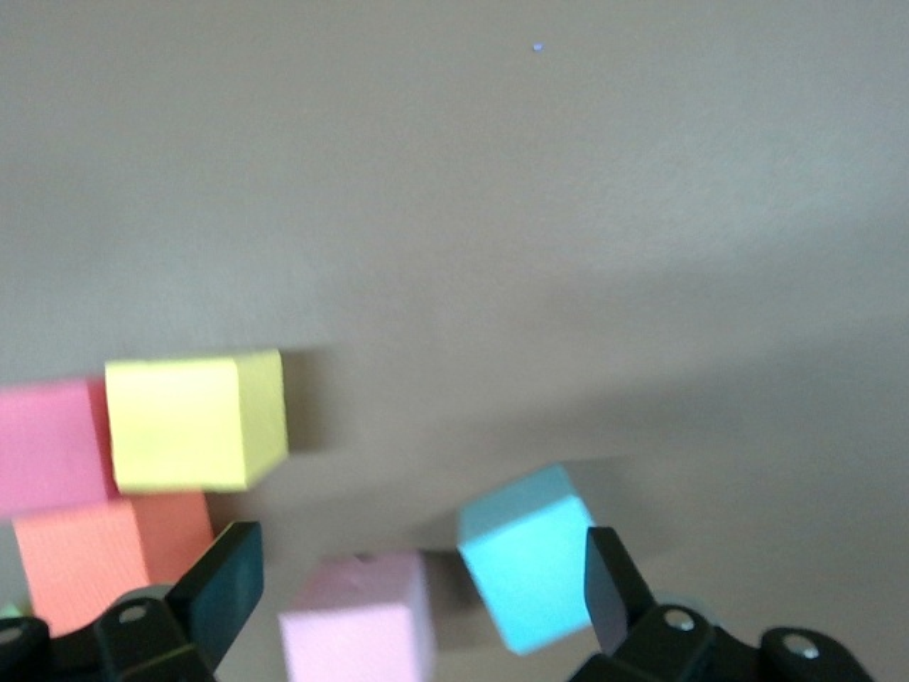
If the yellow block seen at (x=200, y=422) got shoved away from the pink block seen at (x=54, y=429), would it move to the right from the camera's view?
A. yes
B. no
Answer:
A. yes
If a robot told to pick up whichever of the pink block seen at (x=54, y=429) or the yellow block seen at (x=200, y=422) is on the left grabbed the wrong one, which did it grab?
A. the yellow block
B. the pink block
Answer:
A. the yellow block
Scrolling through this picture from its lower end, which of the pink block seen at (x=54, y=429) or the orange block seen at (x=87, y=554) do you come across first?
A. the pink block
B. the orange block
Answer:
B. the orange block
